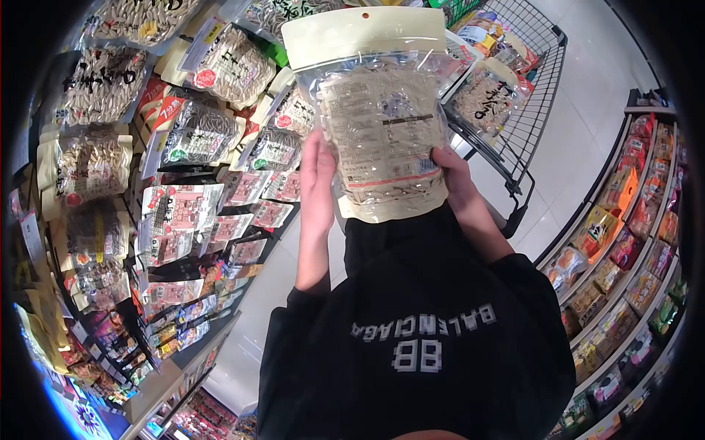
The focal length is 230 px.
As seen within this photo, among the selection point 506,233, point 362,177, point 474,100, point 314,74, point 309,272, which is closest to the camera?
point 314,74

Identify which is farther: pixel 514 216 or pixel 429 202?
pixel 514 216

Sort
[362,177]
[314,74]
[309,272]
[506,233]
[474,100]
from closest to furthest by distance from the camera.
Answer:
[314,74], [362,177], [309,272], [506,233], [474,100]

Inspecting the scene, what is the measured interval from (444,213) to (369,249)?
17.7 cm

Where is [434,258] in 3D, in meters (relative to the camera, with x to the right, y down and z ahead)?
(0.123, 0.043, 0.322)

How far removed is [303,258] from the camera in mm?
333

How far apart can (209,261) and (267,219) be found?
399mm

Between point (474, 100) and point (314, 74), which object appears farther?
point (474, 100)

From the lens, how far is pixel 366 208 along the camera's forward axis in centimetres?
30.8

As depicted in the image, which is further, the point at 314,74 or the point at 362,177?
the point at 362,177

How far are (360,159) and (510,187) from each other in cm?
38.3

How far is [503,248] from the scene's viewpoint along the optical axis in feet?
1.082

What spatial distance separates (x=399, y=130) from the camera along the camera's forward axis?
0.242m

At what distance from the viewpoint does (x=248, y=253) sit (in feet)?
4.562

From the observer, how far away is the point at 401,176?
278 millimetres

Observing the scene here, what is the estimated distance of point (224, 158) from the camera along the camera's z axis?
22.30 inches

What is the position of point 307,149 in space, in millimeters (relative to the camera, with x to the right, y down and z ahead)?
(-58, -106, 278)

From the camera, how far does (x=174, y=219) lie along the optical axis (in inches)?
19.46

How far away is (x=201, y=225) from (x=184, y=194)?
138mm

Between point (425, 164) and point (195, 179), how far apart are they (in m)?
0.601

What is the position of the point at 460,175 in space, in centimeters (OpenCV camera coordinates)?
(15.0, -7.6, 28.1)

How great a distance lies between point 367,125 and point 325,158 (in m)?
0.061

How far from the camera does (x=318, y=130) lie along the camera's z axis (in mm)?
270
